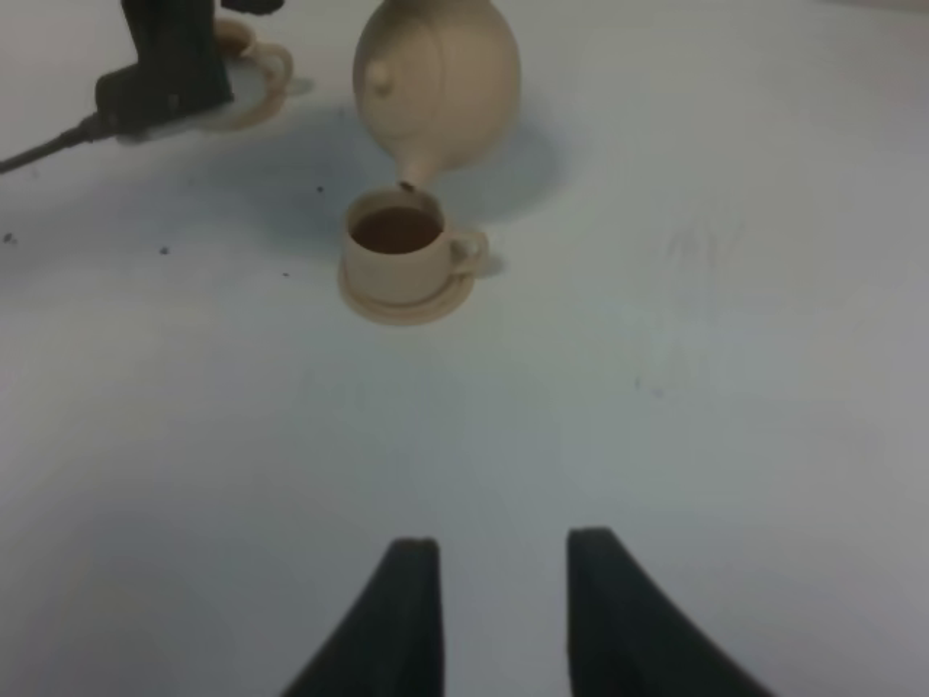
> Looking at the gripper, is the teapot at (437,61) off to its left or its right?
left
> Please tell me how far I should go up or down in the tool frame to center on the teapot at (437,61).
4.4 cm up
> I need to line up with the cup at (404,257). How far sideways?
3.1 cm left
> What depth does the camera see the teapot at (437,61) at?
40.8 cm
